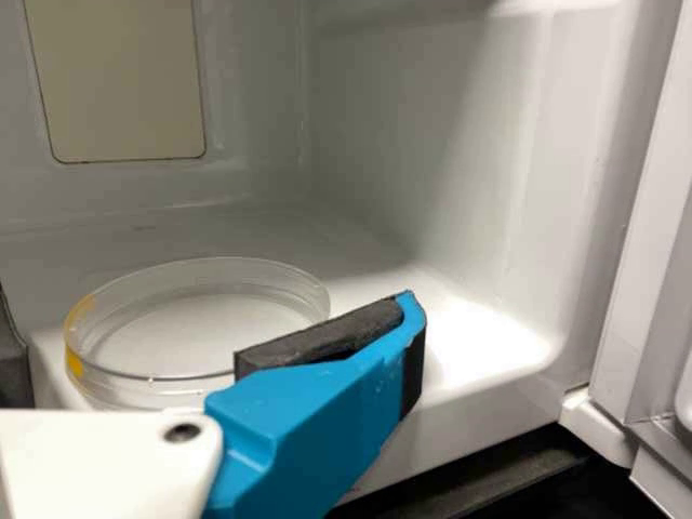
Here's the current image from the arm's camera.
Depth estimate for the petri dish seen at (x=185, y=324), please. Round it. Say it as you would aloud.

twenty-one centimetres

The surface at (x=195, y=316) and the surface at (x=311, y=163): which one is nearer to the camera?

the surface at (x=195, y=316)

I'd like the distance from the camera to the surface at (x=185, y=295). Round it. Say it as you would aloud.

twenty-three centimetres

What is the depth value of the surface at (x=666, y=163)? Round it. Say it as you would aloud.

fifteen centimetres

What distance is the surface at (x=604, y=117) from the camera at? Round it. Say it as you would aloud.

sixteen centimetres

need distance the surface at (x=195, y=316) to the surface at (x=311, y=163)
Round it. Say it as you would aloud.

twenty-three centimetres

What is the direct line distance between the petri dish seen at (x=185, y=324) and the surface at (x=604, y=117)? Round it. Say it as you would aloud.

eighteen centimetres

